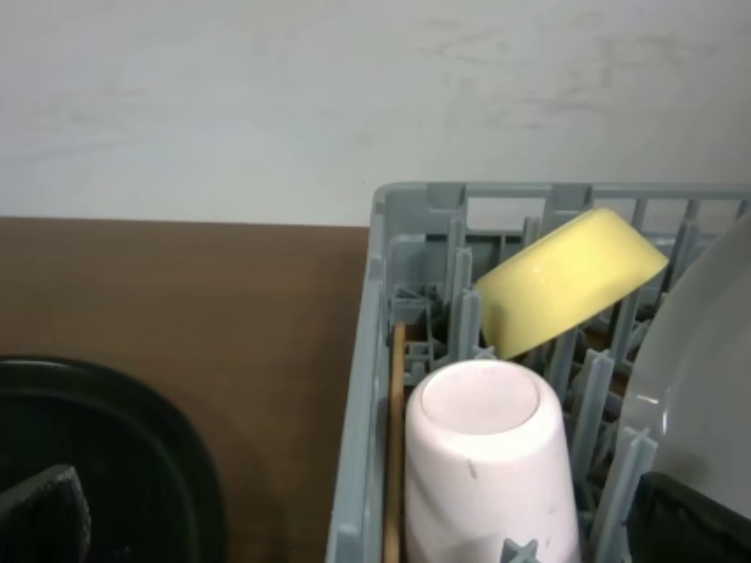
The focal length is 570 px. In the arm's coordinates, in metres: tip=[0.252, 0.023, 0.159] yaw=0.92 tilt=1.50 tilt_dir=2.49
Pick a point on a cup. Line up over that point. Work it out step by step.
Cup: at (486, 477)
Spot straight below the gripper: below the image
Offset right in the image ≈ 0.043 m
Offset up in the image ≈ 0.077 m
Image right, in the arm's axes = (cos(yaw), sin(yaw)) = (cos(0.92), sin(0.92)) = (0.606, 0.796)
Image up, in the arm's axes = (-sin(yaw), cos(yaw)) = (-0.796, 0.606)
Move = offset right × image right + offset up × image up = 0.043 × (0.606, 0.796) + 0.077 × (-0.796, 0.606) = (-0.035, 0.081) m
Target = tip + move = (0.252, 0.023) + (-0.035, 0.081) = (0.217, 0.104) m
Length of the move = √((-0.035)² + 0.081²) = 0.088 m
Lined up before the move (within 0.02 m)? 0.088 ≥ 0.02, so no
